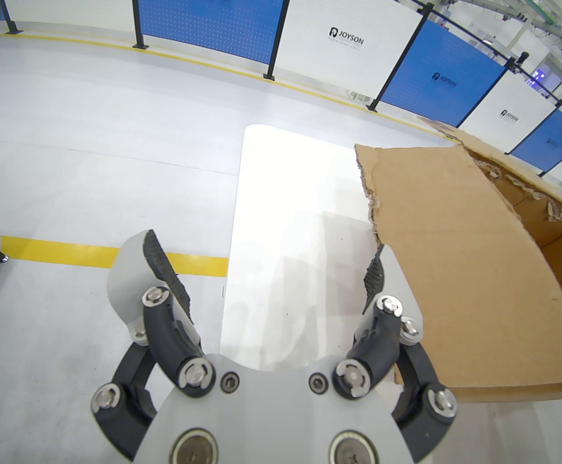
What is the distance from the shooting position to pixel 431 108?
276.3 cm

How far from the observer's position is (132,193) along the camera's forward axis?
1.039 metres

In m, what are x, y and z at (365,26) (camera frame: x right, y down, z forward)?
(0.976, -2.213, 2.056)

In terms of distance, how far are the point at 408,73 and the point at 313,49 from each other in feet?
3.985

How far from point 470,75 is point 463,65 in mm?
193

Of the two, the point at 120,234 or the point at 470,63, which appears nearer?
the point at 120,234

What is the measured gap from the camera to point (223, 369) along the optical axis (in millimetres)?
69

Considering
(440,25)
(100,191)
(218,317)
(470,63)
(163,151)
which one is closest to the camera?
(218,317)

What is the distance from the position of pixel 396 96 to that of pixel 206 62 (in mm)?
2376

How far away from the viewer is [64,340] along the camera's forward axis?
25.77 inches

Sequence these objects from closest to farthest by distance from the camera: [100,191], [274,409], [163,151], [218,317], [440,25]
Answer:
[274,409], [218,317], [100,191], [163,151], [440,25]

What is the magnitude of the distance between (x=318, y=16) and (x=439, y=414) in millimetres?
3015

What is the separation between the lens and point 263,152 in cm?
38.1

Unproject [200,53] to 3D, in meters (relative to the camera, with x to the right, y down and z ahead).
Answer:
(-0.784, -1.984, 2.175)

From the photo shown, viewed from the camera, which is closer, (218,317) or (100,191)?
(218,317)

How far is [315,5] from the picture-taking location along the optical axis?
75.29 inches

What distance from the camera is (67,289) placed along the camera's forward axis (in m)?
0.739

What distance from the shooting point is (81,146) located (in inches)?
43.82

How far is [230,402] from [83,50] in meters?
2.985

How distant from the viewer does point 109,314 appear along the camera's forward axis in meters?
0.739

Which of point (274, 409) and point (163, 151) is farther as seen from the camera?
point (163, 151)

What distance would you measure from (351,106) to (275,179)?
9.321ft

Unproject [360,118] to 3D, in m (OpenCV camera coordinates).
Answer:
(1.027, -1.374, 2.411)
